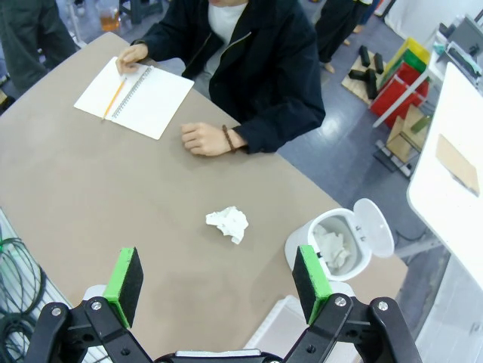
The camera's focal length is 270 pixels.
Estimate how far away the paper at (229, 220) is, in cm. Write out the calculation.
True size: about 7.3 cm
Endpoints: (215, 211), (244, 231)
Size in the image = sqrt((244 - 215)^2 + (231 - 211)^2) = 35 px
Distance from the camera = focal length * true size / size in the image = 270 * 7.3 / 35 = 56.3 cm
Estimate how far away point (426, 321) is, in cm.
138.4
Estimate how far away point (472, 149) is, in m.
0.914
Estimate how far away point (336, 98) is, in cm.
200.5
